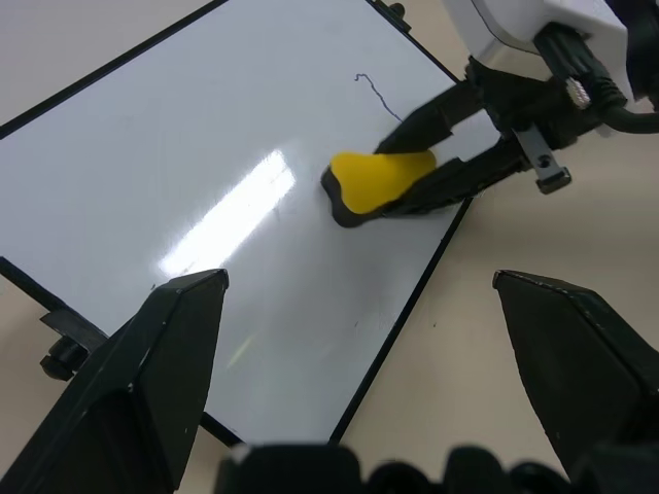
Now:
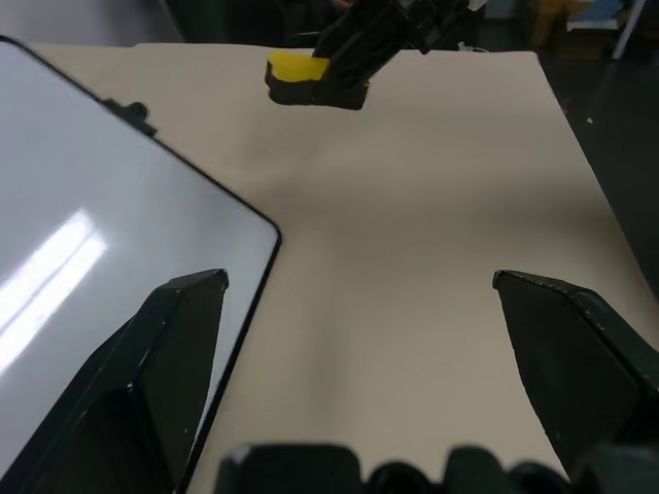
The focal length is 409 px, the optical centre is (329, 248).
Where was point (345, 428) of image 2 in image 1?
[576, 276]
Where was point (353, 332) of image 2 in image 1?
[591, 205]
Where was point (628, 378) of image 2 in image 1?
on the gripper
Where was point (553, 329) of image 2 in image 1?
on the gripper
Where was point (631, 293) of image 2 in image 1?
out of view
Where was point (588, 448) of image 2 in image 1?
on the gripper
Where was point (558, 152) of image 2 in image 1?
out of view
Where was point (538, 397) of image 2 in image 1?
on the gripper
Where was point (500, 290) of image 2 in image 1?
on the gripper
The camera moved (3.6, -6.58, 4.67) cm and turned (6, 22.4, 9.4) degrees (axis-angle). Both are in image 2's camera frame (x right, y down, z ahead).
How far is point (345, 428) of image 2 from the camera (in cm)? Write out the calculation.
In image 1: (576, 276)
Lens distortion: small
Corrected for the turn = (576, 276) rotated by (-6, -22.4, -9.4) degrees = (398, 289)
Parallax in y = 289 - 428 = -139 px
Pixels from centre = 289 - 248 = 41 px
Depth = (focal length * move down - pixels from centre * move ahead) / parallax = (409 * (-6.58) - 41 * 4.67) / (-139) = (-2691.22 - 191.47) / (-139) = -2882.69 / (-139) = 20.7 cm
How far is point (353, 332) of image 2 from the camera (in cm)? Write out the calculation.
In image 1: (591, 205)
Lens distortion: small
Corrected for the turn = (591, 205) rotated by (-6, -22.4, -9.4) degrees = (397, 227)
Parallax in y = 227 - 332 = -105 px
Pixels from centre = 227 - 248 = -21 px
Depth = (focal length * move down - pixels from centre * move ahead) / parallax = (409 * (-6.58) - (-21) * 4.67) / (-105) = (-2691.22 - (-98.07)) / (-105) = -2593.15 / (-105) = 24.7 cm
